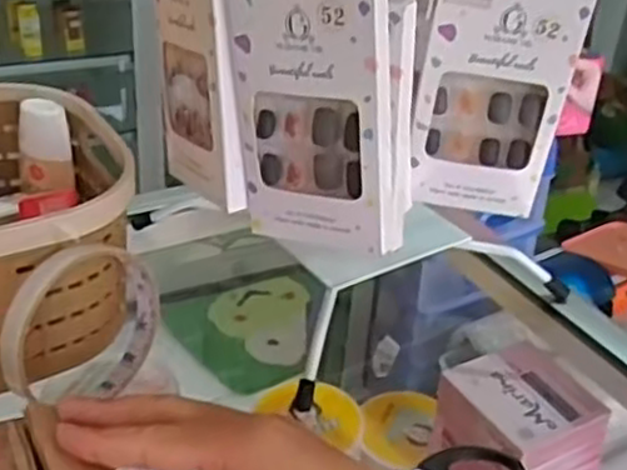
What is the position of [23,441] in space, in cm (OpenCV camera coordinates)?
(-10.9, 7.8, 33.1)

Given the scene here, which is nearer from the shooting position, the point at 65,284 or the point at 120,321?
the point at 65,284

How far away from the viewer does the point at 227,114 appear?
15.32 inches

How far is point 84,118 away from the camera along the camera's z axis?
1.595 feet

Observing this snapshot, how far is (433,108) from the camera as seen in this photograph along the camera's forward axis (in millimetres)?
405

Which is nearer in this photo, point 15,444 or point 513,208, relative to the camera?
point 15,444

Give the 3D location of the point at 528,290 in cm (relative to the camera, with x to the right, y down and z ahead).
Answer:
(13.4, 3.4, 53.1)

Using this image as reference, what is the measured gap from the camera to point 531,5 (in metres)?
0.374

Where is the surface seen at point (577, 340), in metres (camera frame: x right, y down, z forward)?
(0.156, 0.062, 0.505)

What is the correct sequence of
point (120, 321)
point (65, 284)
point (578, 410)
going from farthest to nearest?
point (578, 410) > point (120, 321) > point (65, 284)

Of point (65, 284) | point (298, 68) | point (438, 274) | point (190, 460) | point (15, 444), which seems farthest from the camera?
point (438, 274)

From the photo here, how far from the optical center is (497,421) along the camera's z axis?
502mm

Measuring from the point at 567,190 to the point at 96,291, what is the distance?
2.388m

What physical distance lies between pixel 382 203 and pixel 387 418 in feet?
1.077

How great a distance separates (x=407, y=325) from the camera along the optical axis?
749 millimetres

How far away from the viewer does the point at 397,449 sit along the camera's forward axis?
25.31 inches

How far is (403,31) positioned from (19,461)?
223 millimetres

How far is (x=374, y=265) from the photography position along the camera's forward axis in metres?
0.494

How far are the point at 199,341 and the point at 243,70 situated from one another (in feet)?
5.522

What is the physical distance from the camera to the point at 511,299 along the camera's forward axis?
545 mm

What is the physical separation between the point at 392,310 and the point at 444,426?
0.660ft

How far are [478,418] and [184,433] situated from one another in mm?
256
